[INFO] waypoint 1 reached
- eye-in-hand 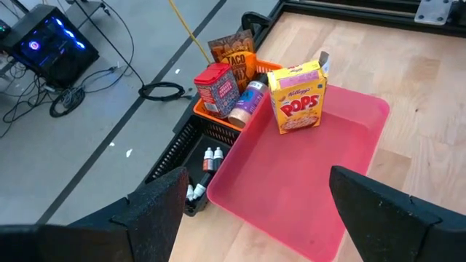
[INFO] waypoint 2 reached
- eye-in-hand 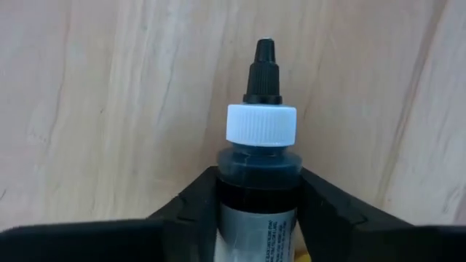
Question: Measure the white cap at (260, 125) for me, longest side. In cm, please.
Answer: End to end, the white cap at (260, 125) spans about 2.4 centimeters.

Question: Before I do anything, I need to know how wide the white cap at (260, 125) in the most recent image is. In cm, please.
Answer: A grasp on the white cap at (260, 125) in the most recent image requires a jaw opening of about 1.4 centimeters.

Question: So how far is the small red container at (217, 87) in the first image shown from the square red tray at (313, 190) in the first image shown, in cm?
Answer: Measured in 3D, the distance from the small red container at (217, 87) in the first image shown to the square red tray at (313, 190) in the first image shown is 23.3 centimeters.

